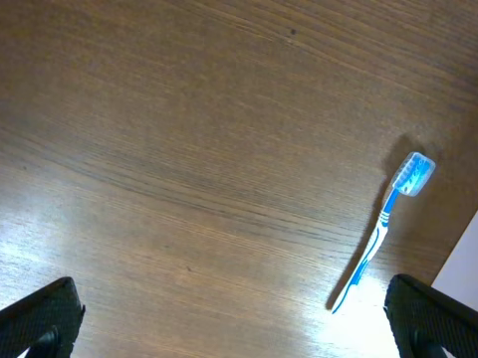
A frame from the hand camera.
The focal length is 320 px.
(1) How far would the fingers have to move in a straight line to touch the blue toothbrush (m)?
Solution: approximately 0.242 metres
